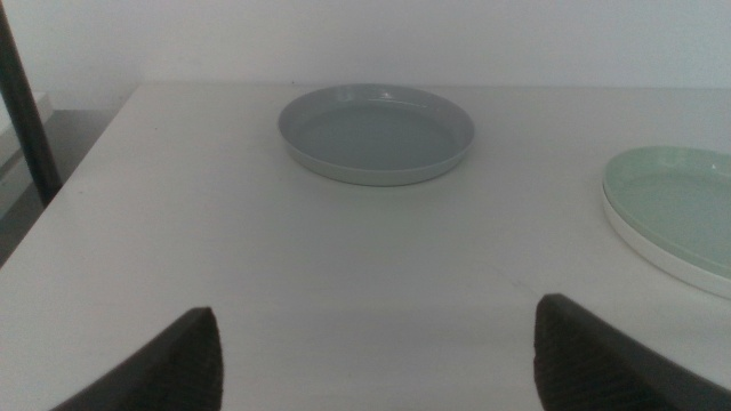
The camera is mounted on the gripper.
**Question:** Looking at this photo, what's the depth of the dark post at <24, 103>?
**Answer:** 385 mm

**Question:** How should I move, left or right, to get my gripper in line with the dark post at <24, 103>?
**Answer:** Left

